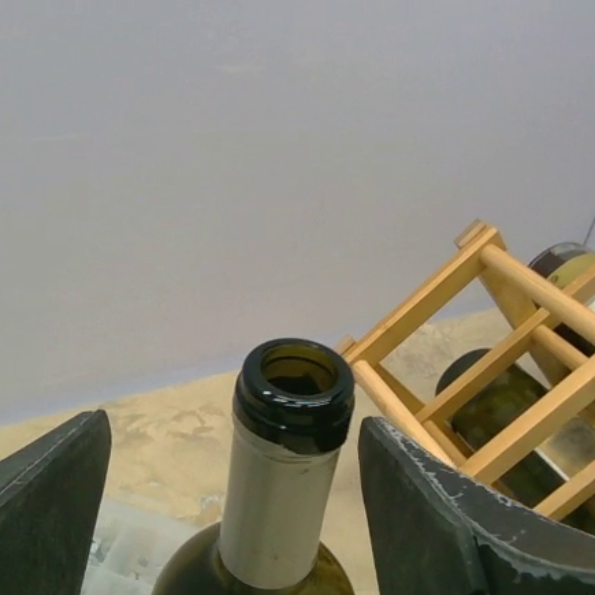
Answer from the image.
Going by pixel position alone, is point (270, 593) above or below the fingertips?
In the picture, point (270, 593) is below the fingertips.
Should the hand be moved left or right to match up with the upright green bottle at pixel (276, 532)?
Right, that's it.
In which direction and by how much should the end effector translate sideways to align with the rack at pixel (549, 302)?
That's 6.3 in to the right.
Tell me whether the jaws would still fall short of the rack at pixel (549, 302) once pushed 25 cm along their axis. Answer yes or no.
no
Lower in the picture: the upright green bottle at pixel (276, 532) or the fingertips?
In the picture, the upright green bottle at pixel (276, 532) appears lower than the fingertips.
